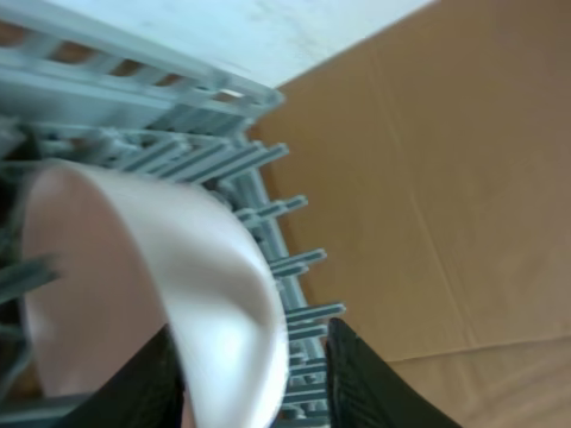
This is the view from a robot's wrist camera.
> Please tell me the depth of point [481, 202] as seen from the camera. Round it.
about 45 centimeters
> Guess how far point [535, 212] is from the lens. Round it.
about 43 centimeters
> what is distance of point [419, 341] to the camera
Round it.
about 49 centimeters
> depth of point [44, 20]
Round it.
about 16 centimeters
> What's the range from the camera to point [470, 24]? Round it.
about 46 centimeters
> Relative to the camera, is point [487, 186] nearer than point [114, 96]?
nope
